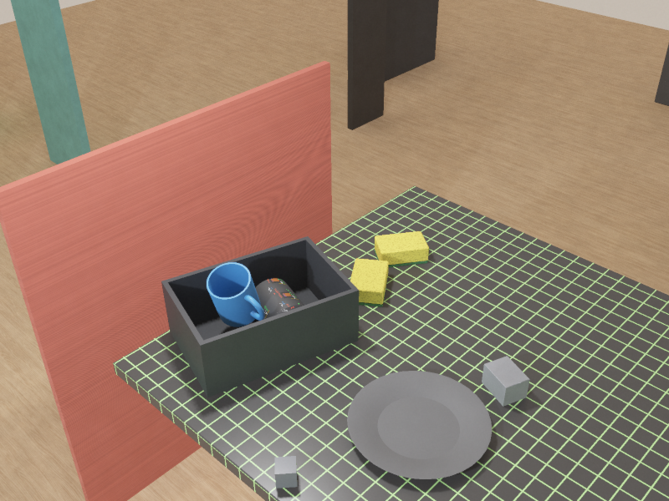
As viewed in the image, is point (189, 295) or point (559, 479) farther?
point (189, 295)

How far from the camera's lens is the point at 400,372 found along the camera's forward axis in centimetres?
133.4

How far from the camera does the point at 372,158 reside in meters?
3.62

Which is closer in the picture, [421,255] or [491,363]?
[491,363]

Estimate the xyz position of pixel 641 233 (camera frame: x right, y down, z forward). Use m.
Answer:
(1.236, -0.069, 3.071)

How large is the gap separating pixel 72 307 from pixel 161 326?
0.27 metres

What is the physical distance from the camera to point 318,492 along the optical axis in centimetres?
115.1

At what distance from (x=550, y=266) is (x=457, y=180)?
1.85 meters

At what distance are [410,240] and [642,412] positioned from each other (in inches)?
22.95

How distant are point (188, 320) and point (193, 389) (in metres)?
0.13

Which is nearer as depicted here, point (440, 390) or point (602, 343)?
point (440, 390)

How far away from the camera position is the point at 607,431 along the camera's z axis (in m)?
1.24

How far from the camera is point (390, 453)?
1.20 m

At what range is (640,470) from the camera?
1.18 metres

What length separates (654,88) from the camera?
4.28 metres

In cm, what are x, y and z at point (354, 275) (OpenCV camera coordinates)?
(3.9, 5.1, 153.4)

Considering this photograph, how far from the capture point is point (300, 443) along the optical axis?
4.030 ft
